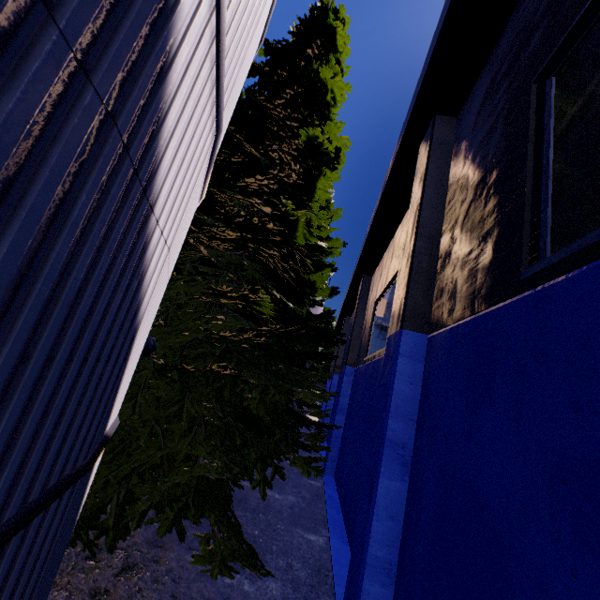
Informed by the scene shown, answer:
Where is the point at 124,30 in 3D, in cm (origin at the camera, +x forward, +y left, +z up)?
(112, 66, 101)

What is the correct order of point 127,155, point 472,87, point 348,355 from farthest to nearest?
1. point 348,355
2. point 472,87
3. point 127,155

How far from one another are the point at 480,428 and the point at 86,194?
12.4ft

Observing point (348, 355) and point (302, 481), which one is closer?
point (302, 481)

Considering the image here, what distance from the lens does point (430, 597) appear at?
3.36 m

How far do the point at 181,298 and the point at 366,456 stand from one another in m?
6.36

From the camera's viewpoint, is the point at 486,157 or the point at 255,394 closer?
the point at 486,157

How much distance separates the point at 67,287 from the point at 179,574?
658 cm

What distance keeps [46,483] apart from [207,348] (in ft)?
15.8

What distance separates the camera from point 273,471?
6.64 metres

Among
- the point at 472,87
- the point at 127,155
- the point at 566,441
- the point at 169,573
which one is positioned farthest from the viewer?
the point at 472,87

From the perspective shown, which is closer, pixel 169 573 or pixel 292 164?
pixel 169 573

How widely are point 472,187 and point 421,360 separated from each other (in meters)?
2.98

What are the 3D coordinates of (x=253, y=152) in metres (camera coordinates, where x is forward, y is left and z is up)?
(8.50, 1.31, 4.18)

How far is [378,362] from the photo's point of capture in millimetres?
9375

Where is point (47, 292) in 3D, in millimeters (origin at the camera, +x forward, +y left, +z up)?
(1111, 936, 30)

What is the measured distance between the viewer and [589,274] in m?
2.20

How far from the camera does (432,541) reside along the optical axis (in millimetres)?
3592

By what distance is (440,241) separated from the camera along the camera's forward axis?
19.2ft

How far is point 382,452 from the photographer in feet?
16.1

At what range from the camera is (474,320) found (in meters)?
3.78

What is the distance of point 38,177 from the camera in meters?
0.94

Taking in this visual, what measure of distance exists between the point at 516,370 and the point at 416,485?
2.65 m
